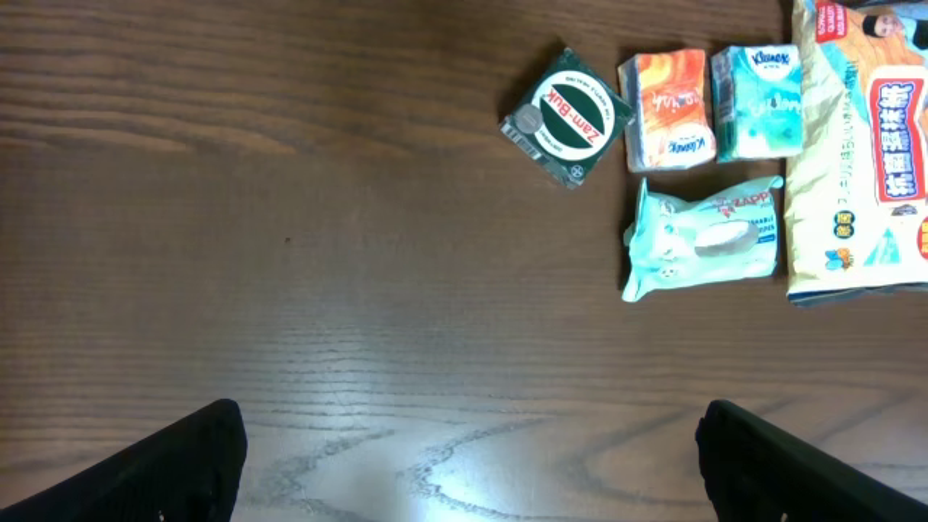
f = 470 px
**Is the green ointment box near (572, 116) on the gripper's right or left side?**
right

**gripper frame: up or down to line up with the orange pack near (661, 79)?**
up

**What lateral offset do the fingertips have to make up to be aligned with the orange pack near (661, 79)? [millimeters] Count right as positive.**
124

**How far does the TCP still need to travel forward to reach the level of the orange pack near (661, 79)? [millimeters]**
248

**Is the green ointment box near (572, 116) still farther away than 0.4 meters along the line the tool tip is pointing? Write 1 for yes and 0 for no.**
0

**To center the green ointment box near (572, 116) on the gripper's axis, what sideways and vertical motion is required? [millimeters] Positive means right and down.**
(66, -24)

